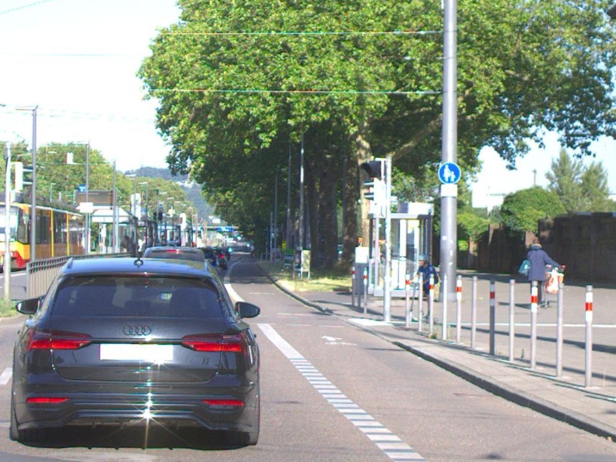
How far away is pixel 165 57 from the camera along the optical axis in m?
78.9

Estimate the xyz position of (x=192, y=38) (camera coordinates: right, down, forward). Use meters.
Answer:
(-4.37, -7.25, 78.54)

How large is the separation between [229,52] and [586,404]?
55797 millimetres

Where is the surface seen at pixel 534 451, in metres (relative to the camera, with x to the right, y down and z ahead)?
(1.77, 1.71, 16.22)

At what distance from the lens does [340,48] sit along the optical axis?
71.2 metres

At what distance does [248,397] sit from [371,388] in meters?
9.21

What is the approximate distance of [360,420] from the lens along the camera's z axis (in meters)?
18.9

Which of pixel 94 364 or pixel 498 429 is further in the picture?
pixel 498 429

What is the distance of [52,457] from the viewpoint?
14685 millimetres

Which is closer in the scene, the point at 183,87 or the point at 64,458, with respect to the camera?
the point at 64,458

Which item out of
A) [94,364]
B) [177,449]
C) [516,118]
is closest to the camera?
[94,364]

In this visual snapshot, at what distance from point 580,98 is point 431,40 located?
10387 millimetres

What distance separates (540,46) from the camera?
74574 millimetres

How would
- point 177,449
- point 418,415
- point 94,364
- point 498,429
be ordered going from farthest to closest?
1. point 418,415
2. point 498,429
3. point 177,449
4. point 94,364

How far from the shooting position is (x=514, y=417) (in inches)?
787

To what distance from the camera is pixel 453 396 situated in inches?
902

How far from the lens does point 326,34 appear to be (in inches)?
2815

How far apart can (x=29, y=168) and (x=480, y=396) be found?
883 inches

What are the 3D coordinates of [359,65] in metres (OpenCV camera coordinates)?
(1.74, -5.55, 70.03)

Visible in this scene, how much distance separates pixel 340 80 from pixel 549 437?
5250 cm

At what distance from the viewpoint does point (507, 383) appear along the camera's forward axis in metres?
24.1

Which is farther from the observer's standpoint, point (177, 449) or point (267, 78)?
point (267, 78)

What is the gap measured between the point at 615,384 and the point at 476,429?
5588 millimetres
